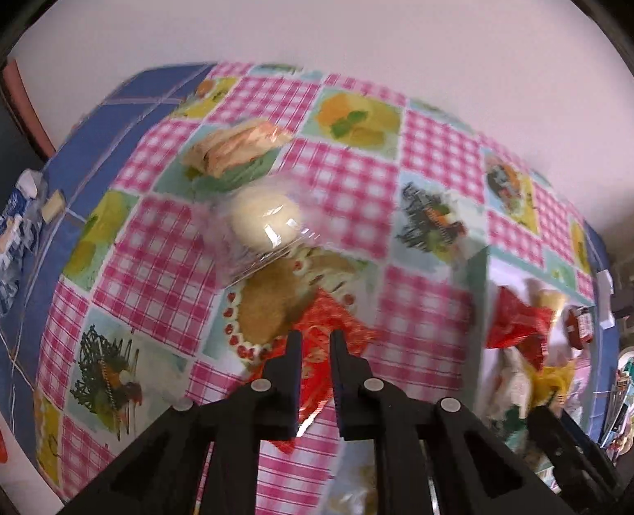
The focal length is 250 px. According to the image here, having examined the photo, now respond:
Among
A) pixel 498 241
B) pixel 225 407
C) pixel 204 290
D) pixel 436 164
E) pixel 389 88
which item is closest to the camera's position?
pixel 225 407

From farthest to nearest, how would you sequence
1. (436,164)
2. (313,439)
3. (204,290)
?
(436,164), (204,290), (313,439)

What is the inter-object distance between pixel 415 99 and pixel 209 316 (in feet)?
1.315

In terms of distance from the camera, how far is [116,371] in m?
0.145

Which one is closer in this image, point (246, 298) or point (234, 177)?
point (246, 298)

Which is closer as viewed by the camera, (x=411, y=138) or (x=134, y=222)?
(x=134, y=222)

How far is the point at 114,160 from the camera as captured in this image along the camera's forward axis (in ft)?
0.757

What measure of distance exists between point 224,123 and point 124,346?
26.7 cm

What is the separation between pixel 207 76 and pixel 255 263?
1.170 ft

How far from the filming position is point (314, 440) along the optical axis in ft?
0.488

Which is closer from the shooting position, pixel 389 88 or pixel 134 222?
pixel 134 222

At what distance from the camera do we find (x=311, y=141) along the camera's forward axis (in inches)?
10.34

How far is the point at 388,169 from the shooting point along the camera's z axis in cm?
25.7

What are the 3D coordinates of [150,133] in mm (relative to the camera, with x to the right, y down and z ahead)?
(-218, -168, 251)

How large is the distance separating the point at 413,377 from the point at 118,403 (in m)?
0.249

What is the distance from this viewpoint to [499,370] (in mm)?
180

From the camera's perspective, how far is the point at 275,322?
18.3cm

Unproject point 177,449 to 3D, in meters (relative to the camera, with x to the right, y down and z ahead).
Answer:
(-0.037, 0.050, 0.044)

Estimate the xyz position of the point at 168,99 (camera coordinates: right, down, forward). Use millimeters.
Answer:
(-230, -255, 289)

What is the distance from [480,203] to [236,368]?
1.040 feet

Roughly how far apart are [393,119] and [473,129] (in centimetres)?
15.4

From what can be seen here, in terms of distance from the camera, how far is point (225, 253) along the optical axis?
200 millimetres

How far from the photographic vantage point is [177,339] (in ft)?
0.545
